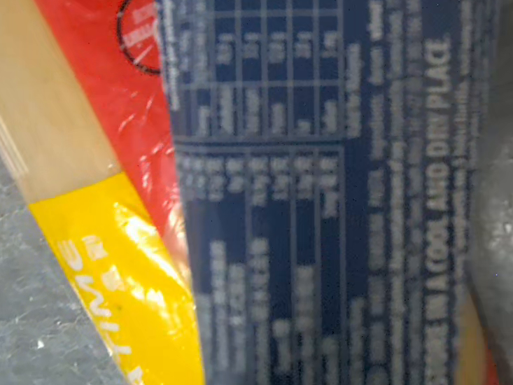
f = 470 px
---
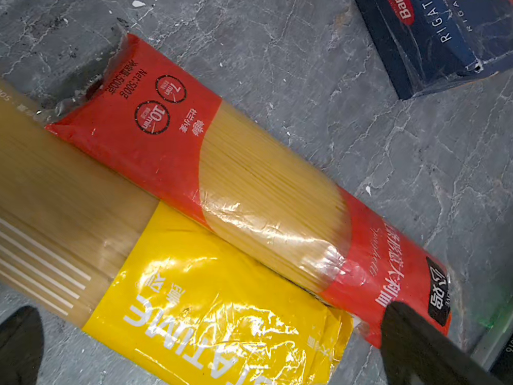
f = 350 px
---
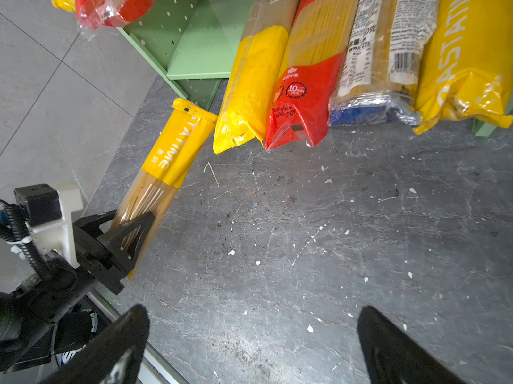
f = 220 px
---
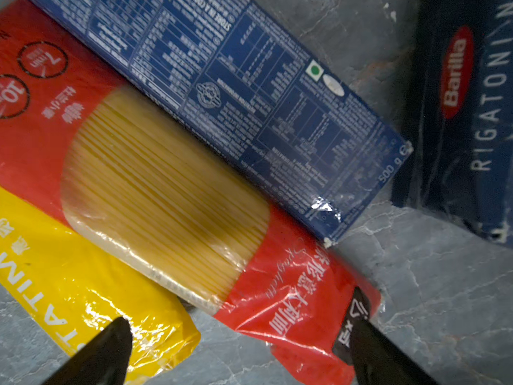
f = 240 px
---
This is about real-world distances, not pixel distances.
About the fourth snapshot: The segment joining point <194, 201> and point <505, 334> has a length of 27 cm.
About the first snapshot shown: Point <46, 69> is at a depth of 16 cm.
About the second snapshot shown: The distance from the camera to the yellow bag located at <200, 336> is 21 cm.
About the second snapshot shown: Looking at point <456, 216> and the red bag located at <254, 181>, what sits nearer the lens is the red bag located at <254, 181>.
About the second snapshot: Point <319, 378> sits 24 cm from the camera.
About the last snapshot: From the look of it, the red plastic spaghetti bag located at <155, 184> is 13 cm from the camera.
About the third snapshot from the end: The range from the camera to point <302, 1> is 29 cm.
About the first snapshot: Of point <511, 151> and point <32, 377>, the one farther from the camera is point <32, 377>.
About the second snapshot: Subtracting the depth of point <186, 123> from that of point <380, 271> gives 4 cm.
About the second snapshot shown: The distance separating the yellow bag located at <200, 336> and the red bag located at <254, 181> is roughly 9 cm.
